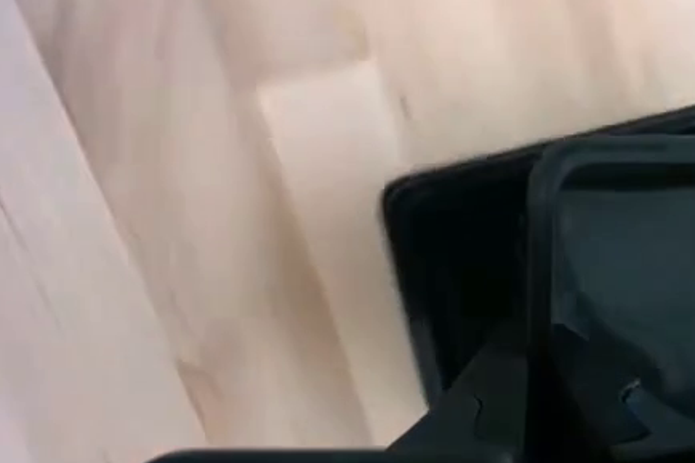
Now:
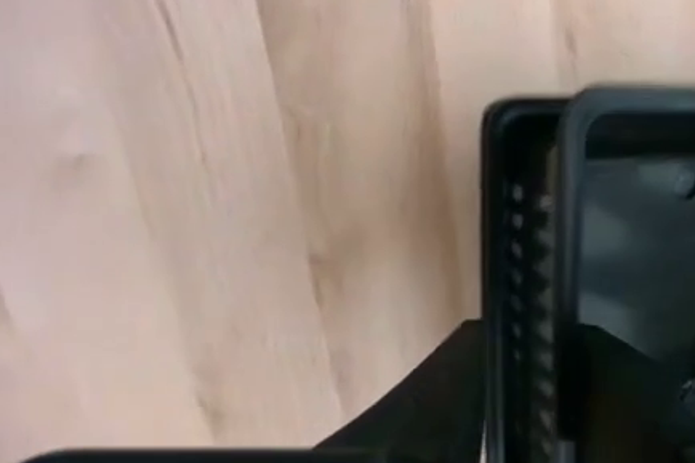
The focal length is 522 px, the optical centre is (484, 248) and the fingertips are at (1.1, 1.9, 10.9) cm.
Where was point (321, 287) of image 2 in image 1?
[197, 396]
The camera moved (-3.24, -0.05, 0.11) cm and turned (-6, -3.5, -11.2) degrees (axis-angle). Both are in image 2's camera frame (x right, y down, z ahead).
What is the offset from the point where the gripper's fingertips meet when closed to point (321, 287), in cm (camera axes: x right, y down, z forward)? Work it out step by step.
Match in image 1: (197, 396)
Lens distortion: small
Corrected for the turn = (197, 396) rotated by (6, 3.5, 11.2) degrees = (225, 283)
Shift in x = 225 - 321 = -96 px
Pixels from centre = 225 - 484 = -259 px
Depth = (focal length × move right - pixels from centre × move ahead) / shift = (522 × (-3.24) - (-259) × 0.11) / (-96) = (-1691.28 - (-28.49)) / (-96) = -1662.79 / (-96) = 17.3 cm
Right of the camera = (x - centre x) × depth / focal length = (321 - 484) × 17.3 / 522 = -5.4 cm
Down from the camera = (y - centre y) × depth / focal length = (287 - 248) × 17.3 / 522 = 1.3 cm
From the fingertips = (right, down, depth) - fingertips = (-5.4, 1.3, 17.3) - (1.1, 1.9, 10.9) = (-6.5, -0.6, 6.4) cm
Would closing now pinch that exact spot? no
